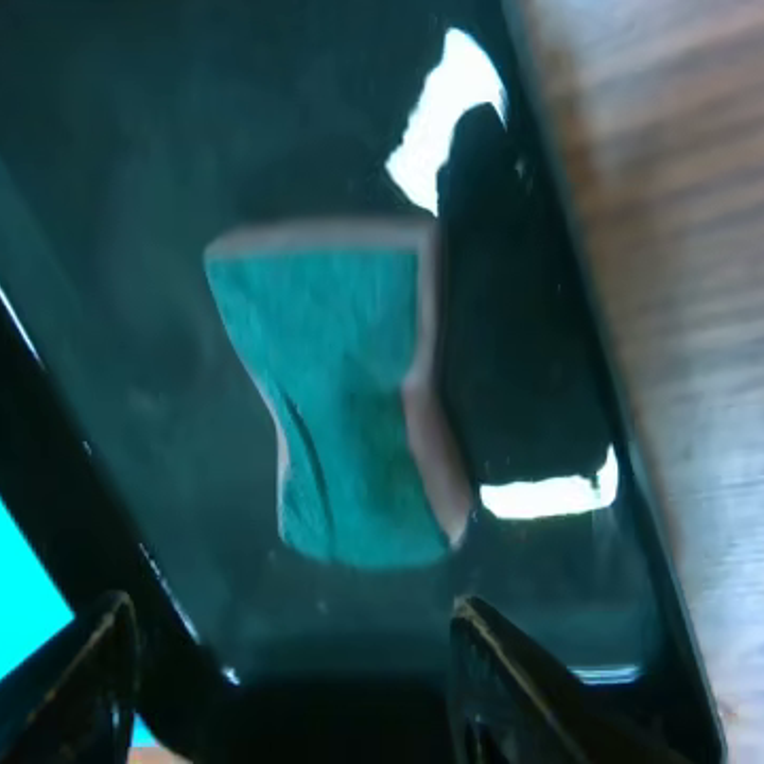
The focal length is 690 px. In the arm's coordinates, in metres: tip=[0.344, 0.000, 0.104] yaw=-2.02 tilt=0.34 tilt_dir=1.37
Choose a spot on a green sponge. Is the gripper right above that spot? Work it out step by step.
Green sponge: at (317, 300)
Spot straight below the gripper: (410, 347)
Gap right in the picture ≈ -0.024 m
Gap up in the picture ≈ 0.009 m
Picture right, in the arm's axes = (cos(yaw), sin(yaw)) = (cos(-2.02), sin(-2.02)) = (-0.434, -0.901)
Picture up, in the arm's axes = (-sin(yaw), cos(yaw)) = (0.901, -0.434)
Move = gap right × picture right + gap up × picture up = -0.024 × (-0.434, -0.901) + 0.009 × (0.901, -0.434) = (0.019, 0.018) m
New position = tip + move = (0.344, 0.000) + (0.019, 0.018) = (0.363, 0.018) m
Length of the move = √(0.019² + 0.018²) = 0.026 m
Lined up (within 0.02 m)? 0.026 ≥ 0.02, so no
